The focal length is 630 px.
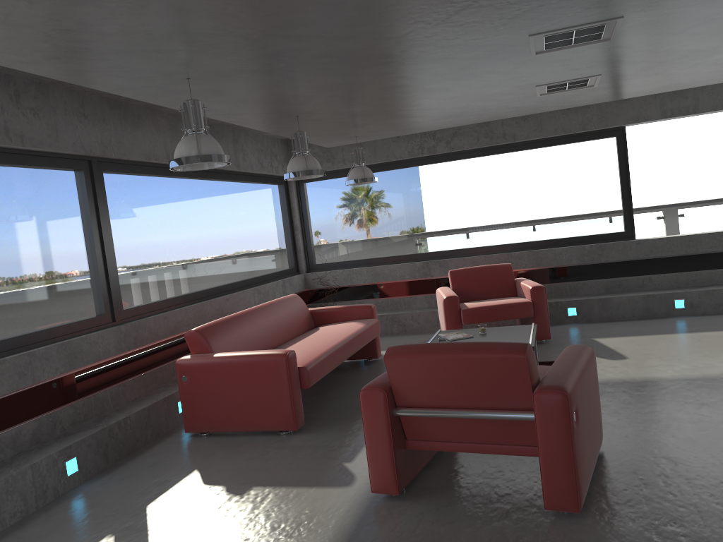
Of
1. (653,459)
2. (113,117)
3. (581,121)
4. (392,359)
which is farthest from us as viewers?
(581,121)

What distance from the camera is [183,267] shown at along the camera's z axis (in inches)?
266

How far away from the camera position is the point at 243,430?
5.06 metres

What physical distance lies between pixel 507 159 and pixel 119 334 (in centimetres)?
567

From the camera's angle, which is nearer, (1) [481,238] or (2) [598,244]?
(2) [598,244]

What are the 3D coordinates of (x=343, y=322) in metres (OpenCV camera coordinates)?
(-0.21, 0.59, 7.23)

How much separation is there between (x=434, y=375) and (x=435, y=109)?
143 inches

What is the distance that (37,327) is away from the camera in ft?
15.8

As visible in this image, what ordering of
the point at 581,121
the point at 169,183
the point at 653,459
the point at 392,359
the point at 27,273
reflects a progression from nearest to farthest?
the point at 392,359
the point at 653,459
the point at 27,273
the point at 169,183
the point at 581,121

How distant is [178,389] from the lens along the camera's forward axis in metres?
5.73

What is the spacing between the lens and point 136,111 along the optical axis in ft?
19.7

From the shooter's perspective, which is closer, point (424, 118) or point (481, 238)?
point (424, 118)

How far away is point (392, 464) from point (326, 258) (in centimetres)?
628

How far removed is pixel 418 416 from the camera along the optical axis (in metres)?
3.48

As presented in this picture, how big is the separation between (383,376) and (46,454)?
241cm

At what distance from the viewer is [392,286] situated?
9181 mm

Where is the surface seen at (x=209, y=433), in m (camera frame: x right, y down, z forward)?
(-1.27, 1.36, 5.23)

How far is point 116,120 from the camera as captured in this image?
18.7 ft

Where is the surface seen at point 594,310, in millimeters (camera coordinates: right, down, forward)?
(2985, 503, 8035)

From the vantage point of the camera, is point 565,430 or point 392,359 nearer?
point 565,430

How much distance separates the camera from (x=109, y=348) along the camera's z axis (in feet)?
17.5

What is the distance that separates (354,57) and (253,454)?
9.48 feet

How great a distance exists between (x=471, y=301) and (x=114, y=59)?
17.3 feet
